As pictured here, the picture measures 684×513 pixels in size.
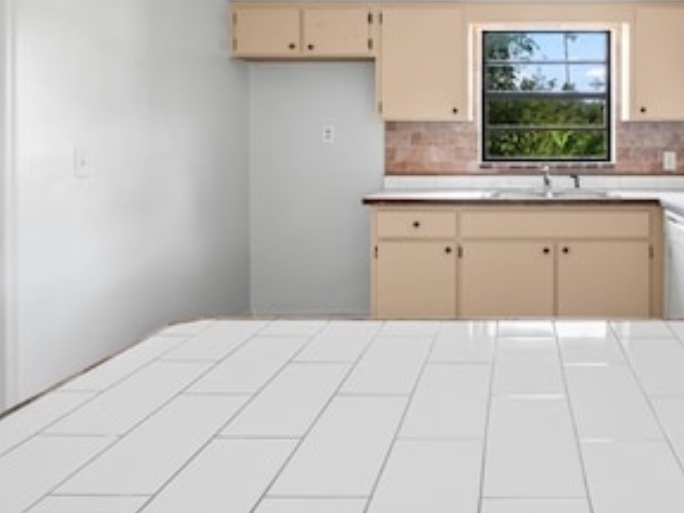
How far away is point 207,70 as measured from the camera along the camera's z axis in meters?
4.14

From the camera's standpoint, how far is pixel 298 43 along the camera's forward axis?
4.26 meters

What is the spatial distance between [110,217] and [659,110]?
3031 millimetres

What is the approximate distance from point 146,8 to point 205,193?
1.13m

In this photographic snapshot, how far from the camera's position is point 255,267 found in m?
4.85

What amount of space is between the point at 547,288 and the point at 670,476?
10.1ft

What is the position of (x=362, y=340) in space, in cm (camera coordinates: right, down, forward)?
(5, 15, 138)

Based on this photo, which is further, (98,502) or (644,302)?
(644,302)

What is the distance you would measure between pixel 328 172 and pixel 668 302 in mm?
2315

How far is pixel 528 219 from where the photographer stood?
148 inches

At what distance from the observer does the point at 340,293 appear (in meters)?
4.78

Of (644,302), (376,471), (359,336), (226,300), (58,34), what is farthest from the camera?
(226,300)

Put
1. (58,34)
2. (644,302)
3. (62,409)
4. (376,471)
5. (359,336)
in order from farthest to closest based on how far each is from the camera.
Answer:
(644,302) → (58,34) → (359,336) → (62,409) → (376,471)

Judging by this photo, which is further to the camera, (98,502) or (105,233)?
(105,233)

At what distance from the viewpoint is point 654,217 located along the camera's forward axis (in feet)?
11.8

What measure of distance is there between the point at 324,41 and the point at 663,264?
2.45m

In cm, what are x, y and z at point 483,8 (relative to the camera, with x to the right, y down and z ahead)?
(86, -154, 398)

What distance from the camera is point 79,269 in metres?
3.14

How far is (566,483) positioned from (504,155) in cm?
380

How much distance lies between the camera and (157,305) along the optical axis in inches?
149

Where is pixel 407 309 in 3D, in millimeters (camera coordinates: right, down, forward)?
(398, 289, 4001)

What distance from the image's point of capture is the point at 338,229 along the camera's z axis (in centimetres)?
469

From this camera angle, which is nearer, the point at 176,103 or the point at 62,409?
the point at 62,409
